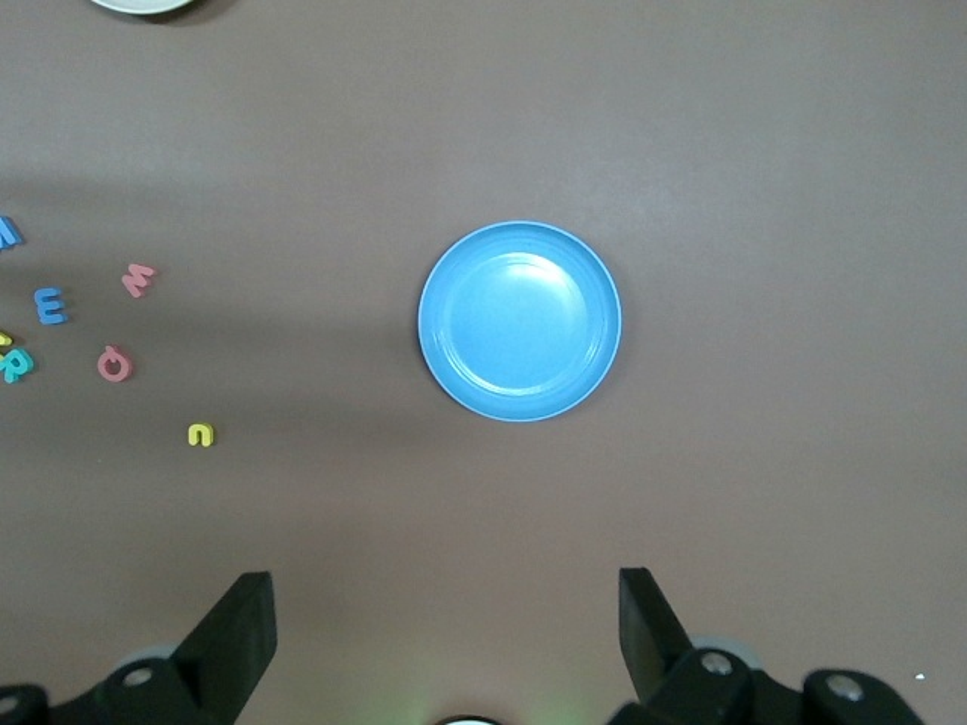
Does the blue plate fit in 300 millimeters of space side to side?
Yep
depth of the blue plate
584 millimeters
